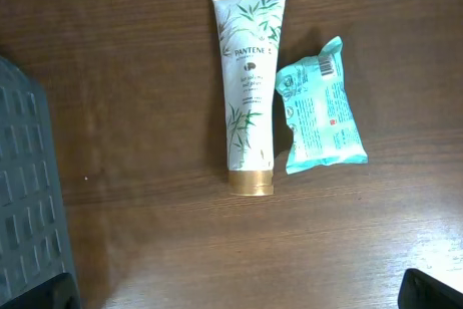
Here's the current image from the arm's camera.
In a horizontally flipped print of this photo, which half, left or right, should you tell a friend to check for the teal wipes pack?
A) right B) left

B) left

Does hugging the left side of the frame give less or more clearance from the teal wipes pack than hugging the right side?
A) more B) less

A) more

